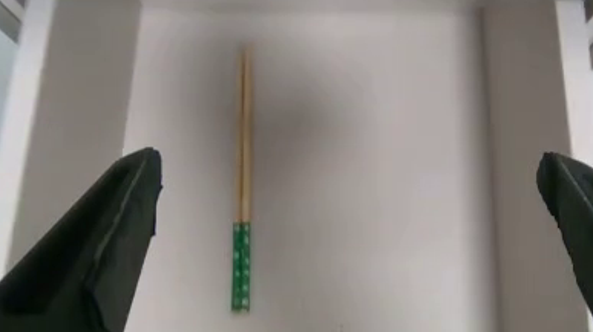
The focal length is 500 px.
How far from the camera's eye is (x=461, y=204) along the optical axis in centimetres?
42.3

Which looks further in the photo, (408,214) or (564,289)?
(408,214)

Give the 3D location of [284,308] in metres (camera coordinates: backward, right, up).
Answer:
(-0.419, -0.009, -0.119)

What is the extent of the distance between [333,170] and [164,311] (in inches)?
7.12

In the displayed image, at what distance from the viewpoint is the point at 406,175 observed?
42.6 cm

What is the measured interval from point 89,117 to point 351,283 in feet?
0.791

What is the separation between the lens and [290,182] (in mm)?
434

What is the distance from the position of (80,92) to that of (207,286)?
7.20 inches

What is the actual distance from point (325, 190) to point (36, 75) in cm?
23.2

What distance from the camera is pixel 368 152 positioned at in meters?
0.427

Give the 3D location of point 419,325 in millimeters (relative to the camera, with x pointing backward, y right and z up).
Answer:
(-410, 102, -132)

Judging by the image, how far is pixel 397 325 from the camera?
0.411 m

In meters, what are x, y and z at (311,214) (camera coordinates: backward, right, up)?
(-0.431, 0.014, -0.042)

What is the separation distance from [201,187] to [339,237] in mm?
125

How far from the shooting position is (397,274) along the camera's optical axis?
0.419 m

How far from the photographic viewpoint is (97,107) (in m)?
0.371

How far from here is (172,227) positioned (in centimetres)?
42.6

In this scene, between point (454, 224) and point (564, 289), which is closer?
point (564, 289)

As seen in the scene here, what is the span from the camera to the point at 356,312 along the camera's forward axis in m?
0.416

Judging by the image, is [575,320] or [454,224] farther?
[454,224]

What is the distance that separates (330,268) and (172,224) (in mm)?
138
